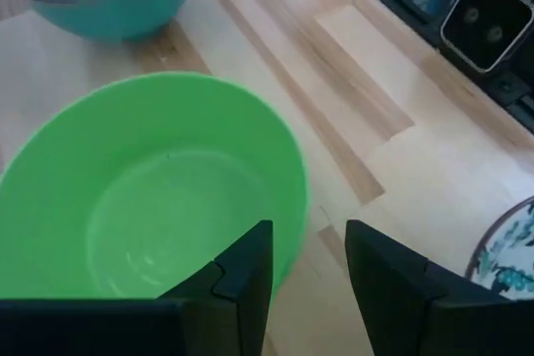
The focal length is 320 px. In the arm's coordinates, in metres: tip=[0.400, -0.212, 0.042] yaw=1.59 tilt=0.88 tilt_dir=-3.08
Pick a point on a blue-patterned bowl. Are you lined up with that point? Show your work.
Blue-patterned bowl: at (529, 248)
Spot straight below the gripper: (310, 272)
Error right in the picture ≈ 0.078 m
Error up in the picture ≈ -0.002 m
Picture right, in the arm's axes = (cos(yaw), sin(yaw)) = (cos(1.59), sin(1.59)) = (-0.019, 1.000)
Picture up, in the arm's axes = (-sin(yaw), cos(yaw)) = (-1.000, -0.019)
Move = error right * picture right + error up * picture up = 0.078 * (-0.019, 1.000) + (-0.002) * (-1.000, -0.019) = (0.001, 0.078) m
Goal = tip + move = (0.400, -0.212) + (0.001, 0.078) = (0.401, -0.134) m
Distance to move = sqrt(0.001^2 + 0.078^2) = 0.078 m
Lined up (within 0.02 m)? 0.078 >= 0.02, so no
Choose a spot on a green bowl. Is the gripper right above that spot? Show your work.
Green bowl: at (162, 164)
Spot straight below the gripper: (310, 272)
Error right in the picture ≈ -0.076 m
Error up in the picture ≈ 0.055 m
Picture right, in the arm's axes = (cos(yaw), sin(yaw)) = (cos(1.59), sin(1.59)) = (-0.019, 1.000)
Picture up, in the arm's axes = (-sin(yaw), cos(yaw)) = (-1.000, -0.019)
Move = error right * picture right + error up * picture up = -0.076 * (-0.019, 1.000) + 0.055 * (-1.000, -0.019) = (-0.054, -0.077) m
Goal = tip + move = (0.400, -0.212) + (-0.054, -0.077) = (0.346, -0.289) m
Distance to move = sqrt((-0.054)^2 + (-0.077)^2) = 0.094 m
Lined up (within 0.02 m)? 0.094 >= 0.02, so no
